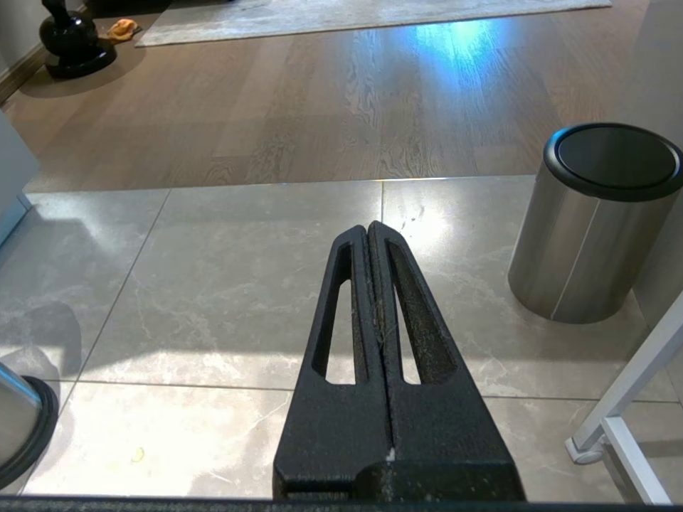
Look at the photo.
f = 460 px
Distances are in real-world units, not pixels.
* **Euclidean pixel (85, 223)–pixel (652, 397):** 129.7cm
* **distance pixel (635, 66) to pixel (179, 151):** 116.0cm
* **measured depth of pixel (553, 363):** 80.7cm
* **pixel (43, 480) z distance from camera:** 75.9cm
* **camera depth of pixel (652, 397):** 75.9cm
* **depth to pixel (85, 223):** 118.3cm
* **pixel (179, 151) z distance from camera:** 136.7cm
